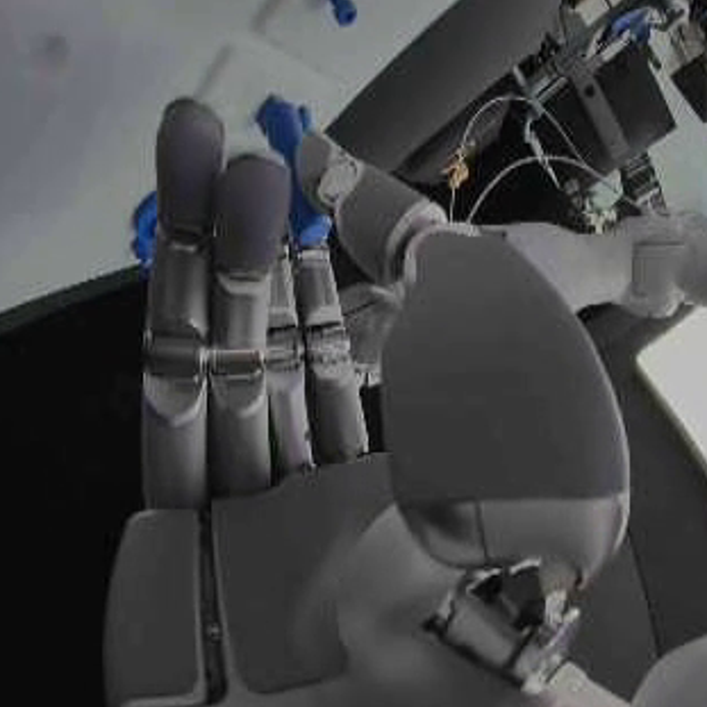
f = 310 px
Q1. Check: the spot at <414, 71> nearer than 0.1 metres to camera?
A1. No.

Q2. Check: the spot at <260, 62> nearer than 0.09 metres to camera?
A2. No.

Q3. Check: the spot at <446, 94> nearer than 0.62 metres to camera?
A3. Yes.

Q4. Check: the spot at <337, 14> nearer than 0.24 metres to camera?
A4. Yes.

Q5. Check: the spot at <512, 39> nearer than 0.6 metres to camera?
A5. Yes.

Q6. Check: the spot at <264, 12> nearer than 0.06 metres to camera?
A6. No.

